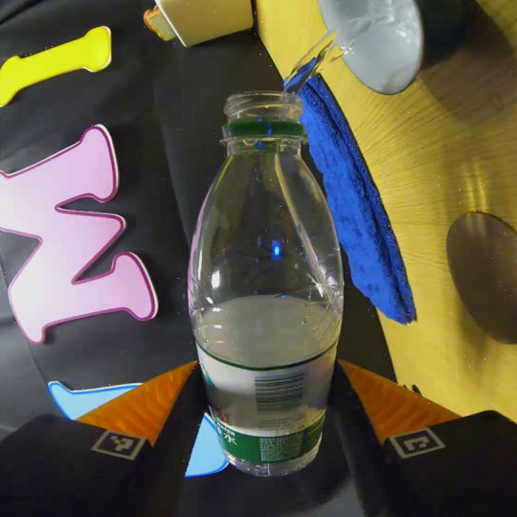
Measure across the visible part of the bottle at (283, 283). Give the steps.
True span: about 5.5 cm
Endpoints: (188, 283), (342, 283)
Span in the image = 342 - 188 = 154 px
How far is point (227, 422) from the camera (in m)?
0.11
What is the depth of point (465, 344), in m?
0.18
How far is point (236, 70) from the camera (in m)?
0.46
